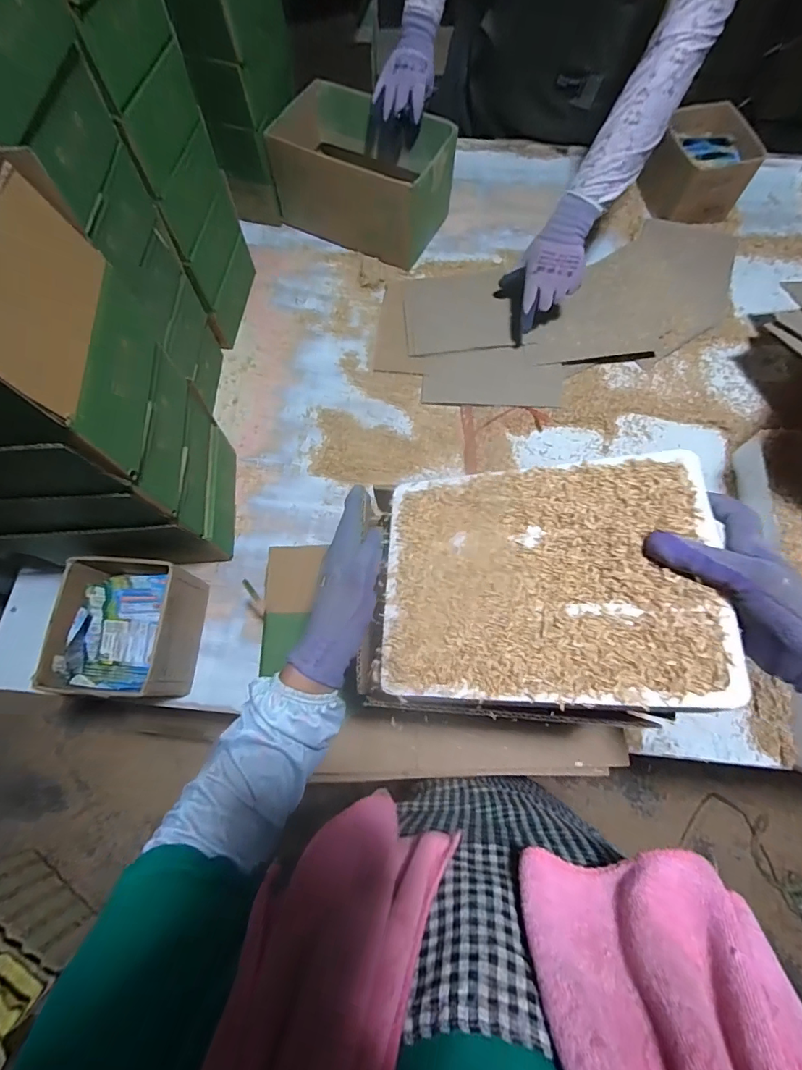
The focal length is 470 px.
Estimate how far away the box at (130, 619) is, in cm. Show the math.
Edge pixels: (45, 630), (202, 630)
Physical span ≈ 21.3 cm
Apparent span = 202 − 45 = 157 px
Depth = focal length × physical span / apparent span = 470 × 21.3 / 157 = 63.8 cm
